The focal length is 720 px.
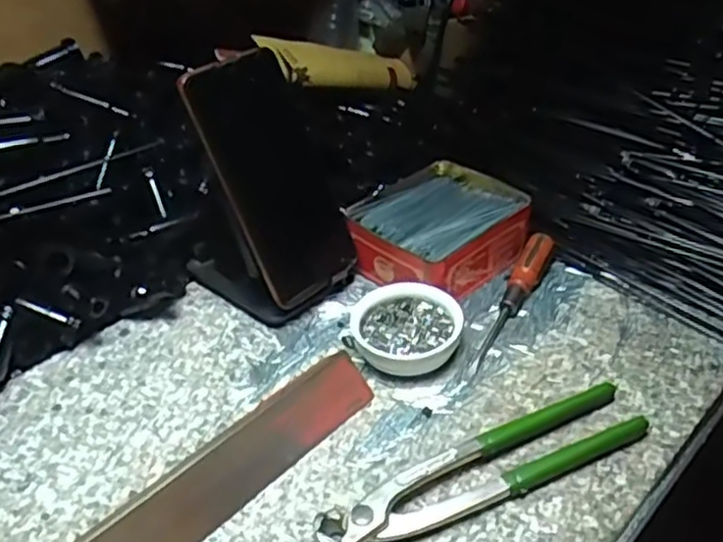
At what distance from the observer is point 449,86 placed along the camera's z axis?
71.7cm

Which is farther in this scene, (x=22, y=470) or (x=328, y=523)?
(x=22, y=470)

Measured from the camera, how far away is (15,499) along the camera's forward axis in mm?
416

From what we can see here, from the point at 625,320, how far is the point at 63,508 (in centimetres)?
37.6

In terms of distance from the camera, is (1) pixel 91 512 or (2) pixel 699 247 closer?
(1) pixel 91 512

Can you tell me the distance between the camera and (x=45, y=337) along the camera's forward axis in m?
0.51

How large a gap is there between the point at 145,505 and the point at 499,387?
0.22 meters

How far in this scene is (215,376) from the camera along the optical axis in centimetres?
48.4

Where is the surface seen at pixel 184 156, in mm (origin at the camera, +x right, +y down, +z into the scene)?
(-139, -92, 585)

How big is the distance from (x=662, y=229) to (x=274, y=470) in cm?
34.3

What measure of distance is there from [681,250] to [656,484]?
0.678ft

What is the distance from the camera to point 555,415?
0.43 meters

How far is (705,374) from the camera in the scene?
0.46 metres

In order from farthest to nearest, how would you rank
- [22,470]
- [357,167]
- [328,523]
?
1. [357,167]
2. [22,470]
3. [328,523]

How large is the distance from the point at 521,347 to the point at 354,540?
18.7 centimetres

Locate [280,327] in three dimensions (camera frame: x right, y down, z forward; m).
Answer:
(-0.057, 0.040, 0.519)

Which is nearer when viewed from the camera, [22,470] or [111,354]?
[22,470]

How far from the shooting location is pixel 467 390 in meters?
0.46

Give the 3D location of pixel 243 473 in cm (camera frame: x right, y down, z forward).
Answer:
(-6.4, 11.3, 40.8)

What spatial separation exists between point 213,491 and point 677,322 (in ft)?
1.09

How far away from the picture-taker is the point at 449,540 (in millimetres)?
373

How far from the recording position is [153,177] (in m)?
0.57

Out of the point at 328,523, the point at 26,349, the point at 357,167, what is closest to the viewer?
the point at 328,523
